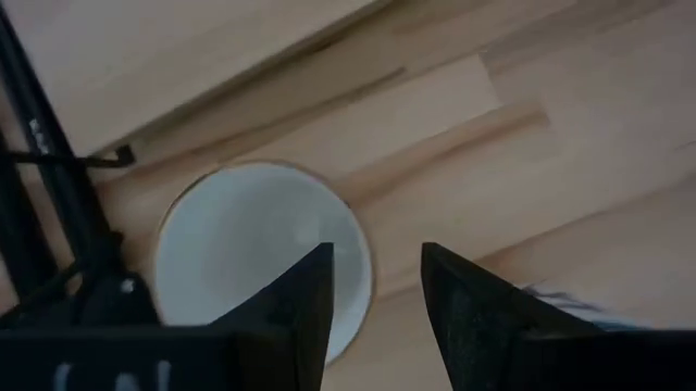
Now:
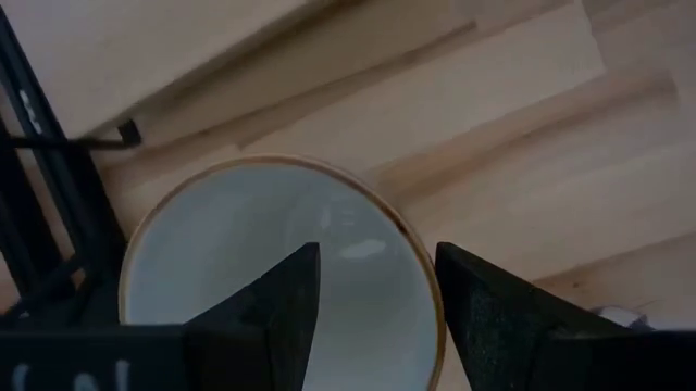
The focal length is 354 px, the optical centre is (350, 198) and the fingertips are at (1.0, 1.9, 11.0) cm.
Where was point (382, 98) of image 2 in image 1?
[335, 124]
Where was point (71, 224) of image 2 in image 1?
[71, 234]
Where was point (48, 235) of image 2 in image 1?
[47, 245]
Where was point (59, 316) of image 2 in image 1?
[63, 317]
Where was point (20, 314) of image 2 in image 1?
[18, 316]
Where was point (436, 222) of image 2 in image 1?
[382, 221]
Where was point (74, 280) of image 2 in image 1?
[69, 286]
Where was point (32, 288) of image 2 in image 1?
[30, 293]
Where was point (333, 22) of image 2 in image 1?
[298, 65]
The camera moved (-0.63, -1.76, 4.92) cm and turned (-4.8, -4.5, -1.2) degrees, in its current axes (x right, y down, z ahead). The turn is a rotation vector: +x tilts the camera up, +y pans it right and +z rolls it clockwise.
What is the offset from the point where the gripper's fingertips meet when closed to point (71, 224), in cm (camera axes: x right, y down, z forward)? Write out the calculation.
Same point in image 1: (71, 234)
Lens distortion: small
Without the rotation = (71, 234) rotated by (4.8, 4.5, 1.2) degrees = (114, 198)
Shift in x = 114 - 71 = 43 px
Pixels from centre = 114 - 350 = -236 px
Depth = (focal length × move right - pixels from centre × move ahead) / shift = (354 × (-0.63) - (-236) × 4.92) / 43 = (-223.02 - (-1161.12)) / 43 = 938.1 / 43 = 21.8 cm
Right of the camera ≈ -17.4 cm
Down from the camera ≈ 1.6 cm
Offset = (right, down, depth) - fingertips = (-17.4, 1.6, 21.8) - (1.0, 1.9, 11.0) = (-18.4, -0.3, 10.8) cm
If I closed now, would that point be between the fingertips? no
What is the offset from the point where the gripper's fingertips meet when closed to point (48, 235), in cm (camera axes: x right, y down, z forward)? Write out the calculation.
Same point in image 1: (47, 245)
Lens distortion: small
Without the rotation = (47, 245) rotated by (4.8, 4.5, 1.2) degrees = (93, 208)
Shift in x = 93 - 48 = 45 px
Pixels from centre = 93 - 350 = -257 px
Depth = (focal length × move right - pixels from centre × move ahead) / shift = (354 × (-0.63) - (-257) × 4.92) / 45 = (-223.02 - (-1264.44)) / 45 = 1041.42 / 45 = 23.1 cm
Right of the camera ≈ -20.0 cm
Down from the camera ≈ 2.4 cm
Offset = (right, down, depth) - fingertips = (-20.0, 2.4, 23.1) - (1.0, 1.9, 11.0) = (-21.0, 0.5, 12.1) cm
If I closed now, would that point be between the fingertips? no
